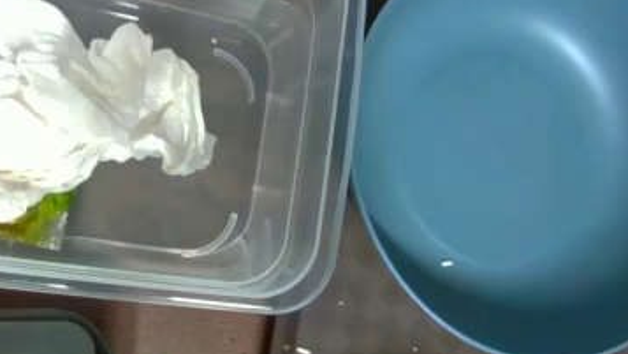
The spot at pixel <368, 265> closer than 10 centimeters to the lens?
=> No
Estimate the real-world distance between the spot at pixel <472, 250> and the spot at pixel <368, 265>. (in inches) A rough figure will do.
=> 2 inches
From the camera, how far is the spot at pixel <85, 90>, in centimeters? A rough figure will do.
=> It's roughly 20 centimeters from the lens.
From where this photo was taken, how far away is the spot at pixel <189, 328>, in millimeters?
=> Roughly 262 millimeters.
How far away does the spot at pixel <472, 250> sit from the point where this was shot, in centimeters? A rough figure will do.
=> Somewhere near 30 centimeters.
